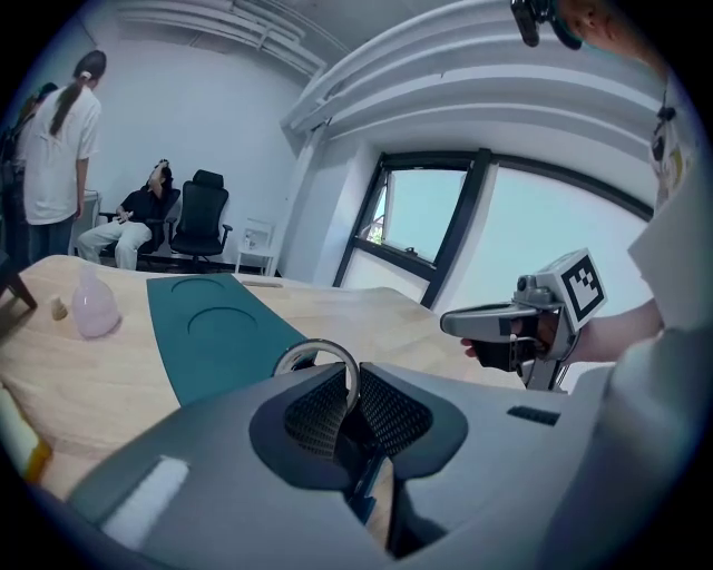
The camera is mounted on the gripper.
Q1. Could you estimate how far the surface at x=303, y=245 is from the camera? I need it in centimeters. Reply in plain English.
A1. About 184.6 centimetres.

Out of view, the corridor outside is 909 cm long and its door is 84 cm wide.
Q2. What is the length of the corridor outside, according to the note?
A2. The corridor outside is 909 cm long.

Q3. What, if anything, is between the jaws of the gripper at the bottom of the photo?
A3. The gripper has a ring-shaped object between its jaws.

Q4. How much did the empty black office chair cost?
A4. Can't tell from the photo.

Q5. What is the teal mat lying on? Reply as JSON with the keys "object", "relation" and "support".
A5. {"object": "teal mat", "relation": "on", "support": "wooden table"}

